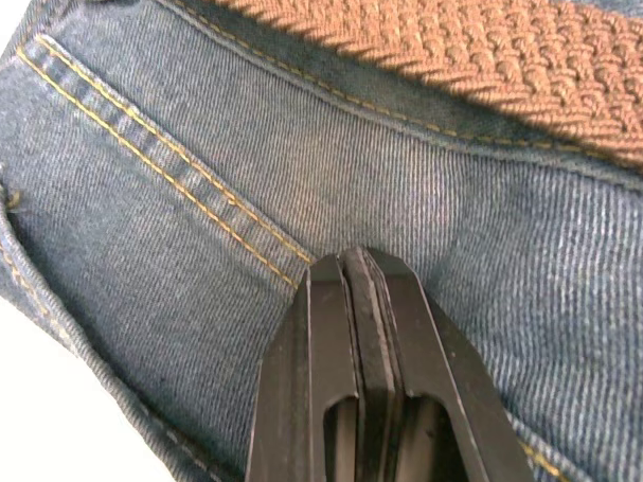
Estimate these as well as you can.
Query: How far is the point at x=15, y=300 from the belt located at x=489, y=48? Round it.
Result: About 13 centimetres.
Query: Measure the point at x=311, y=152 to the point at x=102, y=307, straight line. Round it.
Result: About 6 centimetres.
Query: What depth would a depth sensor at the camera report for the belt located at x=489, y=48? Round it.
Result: About 9 centimetres.
